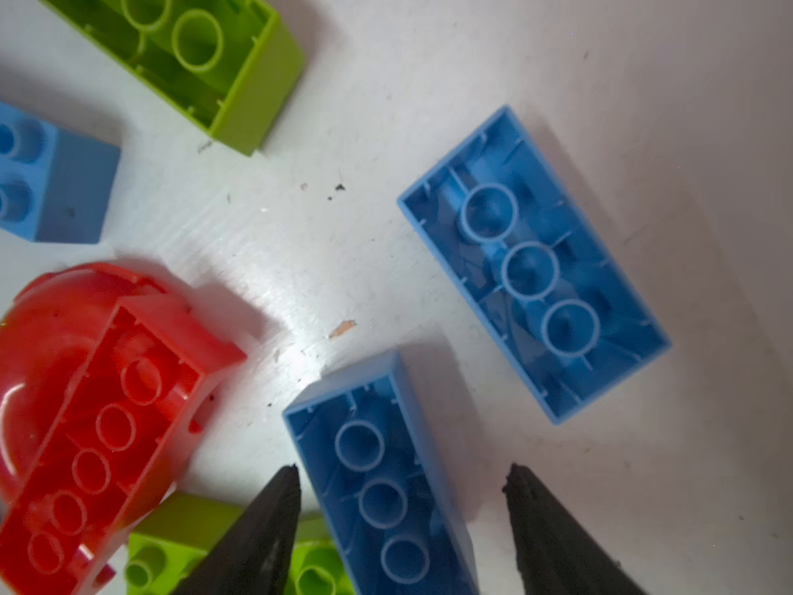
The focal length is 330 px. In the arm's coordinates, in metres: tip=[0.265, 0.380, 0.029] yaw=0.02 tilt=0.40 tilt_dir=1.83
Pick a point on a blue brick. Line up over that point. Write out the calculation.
Blue brick: at (356, 424)
Where the gripper would land: (395, 486)
Error right in the image ≈ -0.010 m
Error up in the image ≈ 0.020 m
Image right, in the arm's axes = (cos(yaw), sin(yaw)) = (cos(0.02), sin(0.02)) = (1.000, 0.020)
Image up, in the arm's axes = (-sin(yaw), cos(yaw)) = (-0.020, 1.000)
Move = error right · image right + error up · image up = -0.010 · (1.000, 0.020) + 0.020 · (-0.020, 1.000) = (-0.010, 0.020) m
Target = tip + move = (0.265, 0.380) + (-0.010, 0.020) = (0.255, 0.400) m
Length of the move = √((-0.010)² + 0.020²) = 0.022 m
Lined up already (within 0.02 m)? 0.022 ≥ 0.02, so no
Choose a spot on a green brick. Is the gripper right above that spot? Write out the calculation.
Green brick: at (217, 54)
Where the gripper would land: (395, 486)
Error right in the image ≈ -0.043 m
Error up in the image ≈ 0.107 m
Image right, in the arm's axes = (cos(yaw), sin(yaw)) = (cos(0.02), sin(0.02)) = (1.000, 0.020)
Image up, in the arm's axes = (-sin(yaw), cos(yaw)) = (-0.020, 1.000)
Move = error right · image right + error up · image up = -0.043 · (1.000, 0.020) + 0.107 · (-0.020, 1.000) = (-0.045, 0.106) m
Target = tip + move = (0.265, 0.380) + (-0.045, 0.106) = (0.220, 0.486) m
Length of the move = √((-0.045)² + 0.106²) = 0.115 m
Lined up (within 0.02 m)? 0.115 ≥ 0.02, so no
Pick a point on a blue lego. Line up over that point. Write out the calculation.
Blue lego: at (491, 211)
Where the gripper would land: (395, 486)
Error right in the image ≈ 0.025 m
Error up in the image ≈ 0.071 m
Image right, in the arm's axes = (cos(yaw), sin(yaw)) = (cos(0.02), sin(0.02)) = (1.000, 0.020)
Image up, in the arm's axes = (-sin(yaw), cos(yaw)) = (-0.020, 1.000)
Move = error right · image right + error up · image up = 0.025 · (1.000, 0.020) + 0.071 · (-0.020, 1.000) = (0.024, 0.071) m
Target = tip + move = (0.265, 0.380) + (0.024, 0.071) = (0.289, 0.451) m
Length of the move = √(0.024² + 0.071²) = 0.075 m
Lined up already (within 0.02 m)? 0.075 ≥ 0.02, so no
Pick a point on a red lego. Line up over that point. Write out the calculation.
Red lego: at (125, 435)
Where the gripper would land: (395, 486)
Error right in the image ≈ -0.078 m
Error up in the image ≈ 0.013 m
Image right, in the arm's axes = (cos(yaw), sin(yaw)) = (cos(0.02), sin(0.02)) = (1.000, 0.020)
Image up, in the arm's axes = (-sin(yaw), cos(yaw)) = (-0.020, 1.000)
Move = error right · image right + error up · image up = -0.078 · (1.000, 0.020) + 0.013 · (-0.020, 1.000) = (-0.078, 0.011) m
Target = tip + move = (0.265, 0.380) + (-0.078, 0.011) = (0.187, 0.391) m
Length of the move = √((-0.078)² + 0.011²) = 0.079 m
Lined up already (within 0.02 m)? 0.079 ≥ 0.02, so no
